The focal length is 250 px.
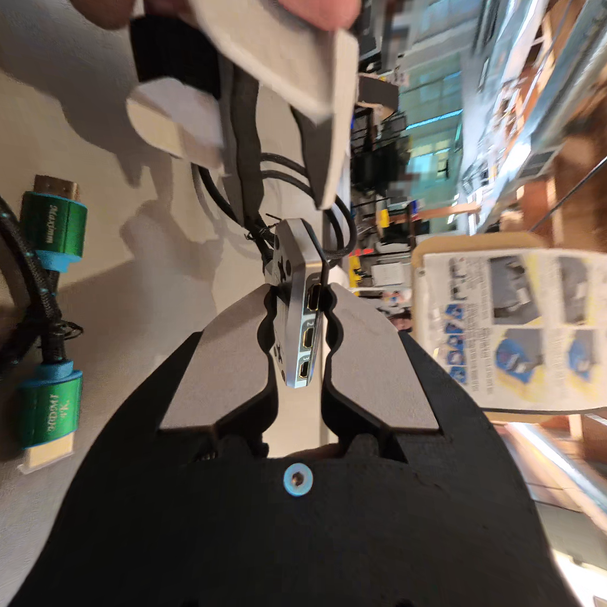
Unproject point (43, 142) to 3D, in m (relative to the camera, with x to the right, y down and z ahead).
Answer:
(-0.120, -0.074, 0.117)

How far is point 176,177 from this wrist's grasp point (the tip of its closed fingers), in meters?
0.127

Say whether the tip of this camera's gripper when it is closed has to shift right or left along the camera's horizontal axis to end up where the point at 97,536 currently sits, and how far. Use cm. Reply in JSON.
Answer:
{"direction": "left", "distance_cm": 3.4}

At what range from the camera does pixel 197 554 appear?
4.1 cm

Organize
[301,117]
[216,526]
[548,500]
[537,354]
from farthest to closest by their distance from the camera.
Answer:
1. [548,500]
2. [537,354]
3. [301,117]
4. [216,526]

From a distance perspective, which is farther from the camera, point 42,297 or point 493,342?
point 493,342

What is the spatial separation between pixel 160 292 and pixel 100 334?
0.043m

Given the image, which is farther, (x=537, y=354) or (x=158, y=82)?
(x=537, y=354)

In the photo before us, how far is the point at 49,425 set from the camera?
4.16 inches

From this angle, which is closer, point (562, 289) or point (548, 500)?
point (562, 289)

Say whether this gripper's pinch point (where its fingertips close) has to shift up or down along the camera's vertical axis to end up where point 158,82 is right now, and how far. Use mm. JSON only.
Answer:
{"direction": "up", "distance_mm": 89}

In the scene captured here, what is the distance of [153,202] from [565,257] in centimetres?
64.6

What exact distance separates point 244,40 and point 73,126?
0.382 feet

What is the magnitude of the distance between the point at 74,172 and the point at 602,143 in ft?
17.463

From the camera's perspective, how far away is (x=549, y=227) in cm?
408.8

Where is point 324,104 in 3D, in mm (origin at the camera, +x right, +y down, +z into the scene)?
(7, -70, 90)

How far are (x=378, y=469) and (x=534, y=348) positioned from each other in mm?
555

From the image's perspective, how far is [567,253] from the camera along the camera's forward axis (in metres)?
0.465

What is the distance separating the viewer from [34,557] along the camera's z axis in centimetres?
11.0

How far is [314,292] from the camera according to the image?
0.116 metres

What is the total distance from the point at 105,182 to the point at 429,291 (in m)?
0.495

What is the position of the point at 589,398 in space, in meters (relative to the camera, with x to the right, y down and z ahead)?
(0.499, 0.165, 0.444)

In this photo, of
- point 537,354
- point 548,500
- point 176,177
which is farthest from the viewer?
point 548,500

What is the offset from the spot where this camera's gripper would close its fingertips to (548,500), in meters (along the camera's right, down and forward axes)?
(3.003, 2.415, 2.970)

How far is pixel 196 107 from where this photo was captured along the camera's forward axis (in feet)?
0.407

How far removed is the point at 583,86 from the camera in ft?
8.087

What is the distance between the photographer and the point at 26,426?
102mm
